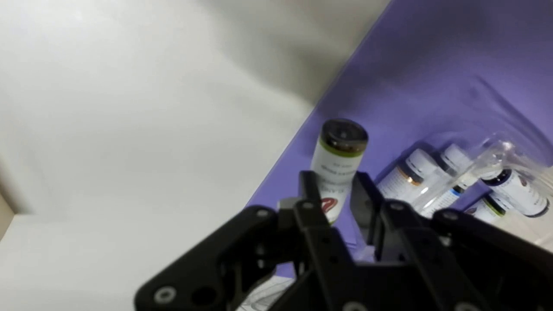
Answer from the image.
Looking through the camera, the small bottle seen at (339,160) is about 161 millimetres away.
Measured point to point, the small bottle seen at (339,160) and the point at (277,183) are 109 millimetres apart.
The estimated distance from the point at (69,18) to the point at (239,154) is 129 millimetres.
In the depth comparison of the point at (69,18) and the point at (495,157), the closer one is the point at (69,18).
The point at (495,157) and the point at (488,105) are 51 millimetres apart.
